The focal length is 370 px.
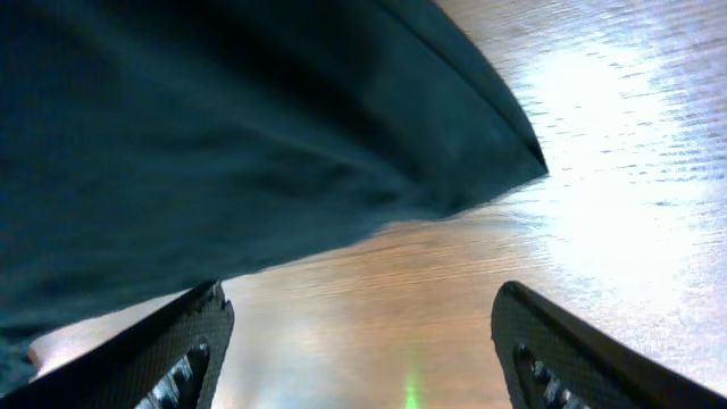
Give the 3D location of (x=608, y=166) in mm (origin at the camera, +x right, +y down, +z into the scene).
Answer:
(91, -14, 135)

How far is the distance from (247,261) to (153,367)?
12.5cm

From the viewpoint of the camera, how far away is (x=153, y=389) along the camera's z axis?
0.068 m

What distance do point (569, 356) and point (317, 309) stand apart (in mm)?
170

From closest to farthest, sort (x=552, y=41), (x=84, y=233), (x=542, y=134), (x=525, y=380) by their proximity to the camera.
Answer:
(x=525, y=380), (x=552, y=41), (x=542, y=134), (x=84, y=233)

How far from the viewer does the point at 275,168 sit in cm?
14.3

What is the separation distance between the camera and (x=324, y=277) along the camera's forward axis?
0.639 feet

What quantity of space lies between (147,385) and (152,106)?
0.100 m

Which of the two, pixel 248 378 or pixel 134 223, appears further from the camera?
pixel 248 378

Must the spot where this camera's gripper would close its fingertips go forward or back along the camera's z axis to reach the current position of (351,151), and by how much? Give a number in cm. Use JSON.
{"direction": "forward", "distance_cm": 3.9}

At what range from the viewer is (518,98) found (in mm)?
119

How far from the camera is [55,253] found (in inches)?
7.52

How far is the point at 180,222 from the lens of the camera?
168 millimetres

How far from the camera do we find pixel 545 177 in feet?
0.459

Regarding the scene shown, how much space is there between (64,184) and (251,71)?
0.107 metres

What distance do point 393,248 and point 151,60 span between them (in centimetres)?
12.1

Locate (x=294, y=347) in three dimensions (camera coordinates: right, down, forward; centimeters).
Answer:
(-4.6, 10.0, 25.6)

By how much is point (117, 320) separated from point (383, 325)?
17.8cm

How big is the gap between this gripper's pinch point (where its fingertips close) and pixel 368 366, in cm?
19.7

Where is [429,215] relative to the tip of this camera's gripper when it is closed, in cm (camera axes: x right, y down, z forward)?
(3.0, -3.0, 6.2)

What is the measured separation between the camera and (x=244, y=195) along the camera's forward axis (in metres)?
0.152

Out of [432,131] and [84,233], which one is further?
[84,233]

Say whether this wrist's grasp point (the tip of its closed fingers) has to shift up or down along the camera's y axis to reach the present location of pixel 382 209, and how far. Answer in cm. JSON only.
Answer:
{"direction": "up", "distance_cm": 3.2}

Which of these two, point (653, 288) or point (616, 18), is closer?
point (616, 18)

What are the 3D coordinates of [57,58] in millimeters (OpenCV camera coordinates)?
(-98, -47, 119)

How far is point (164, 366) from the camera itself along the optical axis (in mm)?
68

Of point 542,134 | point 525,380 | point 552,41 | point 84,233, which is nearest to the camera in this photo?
point 525,380
